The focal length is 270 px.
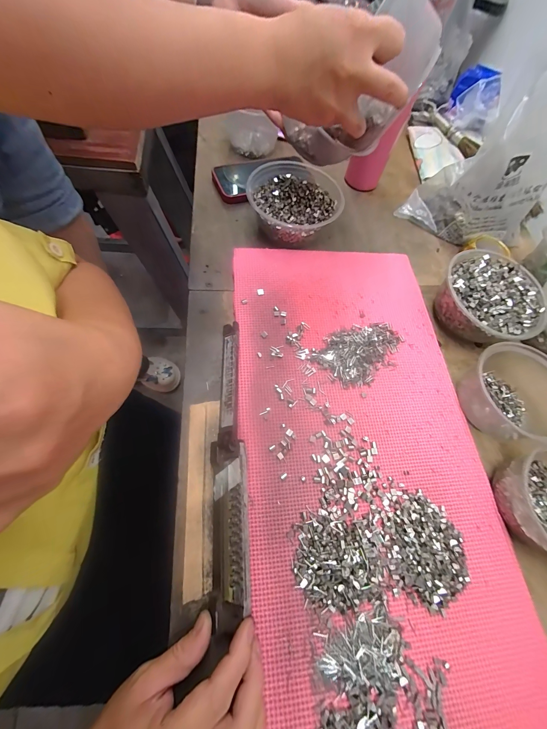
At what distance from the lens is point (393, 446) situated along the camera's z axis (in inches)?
11.75

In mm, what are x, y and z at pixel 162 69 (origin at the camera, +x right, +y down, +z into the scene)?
(-74, -195, 177)

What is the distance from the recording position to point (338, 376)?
1.050 feet

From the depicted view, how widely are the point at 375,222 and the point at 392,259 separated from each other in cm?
10.1

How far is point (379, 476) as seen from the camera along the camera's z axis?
0.924 feet

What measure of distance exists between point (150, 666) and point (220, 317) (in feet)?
1.07

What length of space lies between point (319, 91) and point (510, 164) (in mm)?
307

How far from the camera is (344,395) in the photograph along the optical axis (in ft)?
1.03

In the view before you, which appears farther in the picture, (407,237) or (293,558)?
(407,237)

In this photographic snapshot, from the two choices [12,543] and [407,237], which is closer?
[12,543]

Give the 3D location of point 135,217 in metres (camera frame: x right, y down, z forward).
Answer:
(-0.322, -0.343, 0.624)

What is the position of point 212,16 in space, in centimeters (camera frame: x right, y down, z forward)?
(-4.1, -23.5, 18.0)

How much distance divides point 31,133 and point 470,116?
0.79 metres

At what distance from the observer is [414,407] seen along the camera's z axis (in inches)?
12.61

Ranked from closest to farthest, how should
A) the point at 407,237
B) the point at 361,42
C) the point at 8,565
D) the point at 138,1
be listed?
the point at 138,1
the point at 8,565
the point at 361,42
the point at 407,237

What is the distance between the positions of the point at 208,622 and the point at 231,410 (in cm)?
17.0

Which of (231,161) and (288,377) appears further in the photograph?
(231,161)

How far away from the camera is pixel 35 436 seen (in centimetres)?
10.1

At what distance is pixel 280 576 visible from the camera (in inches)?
9.36

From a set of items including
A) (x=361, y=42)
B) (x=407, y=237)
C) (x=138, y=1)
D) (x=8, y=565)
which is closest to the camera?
(x=138, y=1)

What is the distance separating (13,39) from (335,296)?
32.8 centimetres

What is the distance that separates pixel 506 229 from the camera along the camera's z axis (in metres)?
0.44

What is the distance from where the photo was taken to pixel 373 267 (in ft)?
1.31
